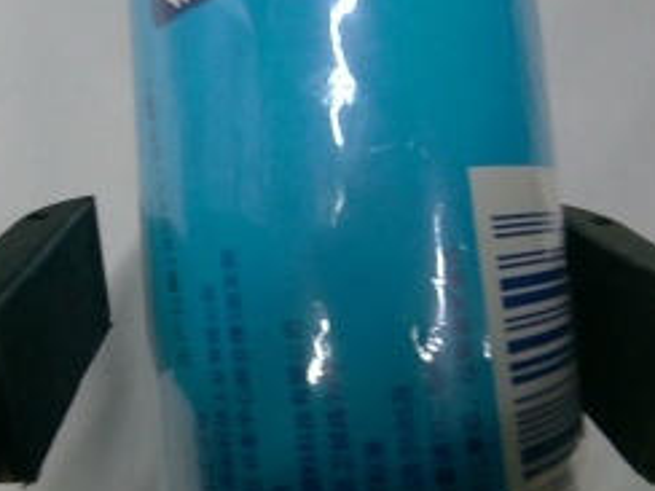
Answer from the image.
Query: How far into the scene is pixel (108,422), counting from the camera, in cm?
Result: Looks like 11 cm.
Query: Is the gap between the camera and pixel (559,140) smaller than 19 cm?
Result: Yep
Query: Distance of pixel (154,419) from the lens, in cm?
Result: About 11 cm.
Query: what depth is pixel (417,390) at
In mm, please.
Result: Looks like 64 mm.
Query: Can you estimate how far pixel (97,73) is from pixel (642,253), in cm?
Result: About 10 cm apart.
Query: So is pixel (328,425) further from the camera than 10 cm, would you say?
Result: Nope
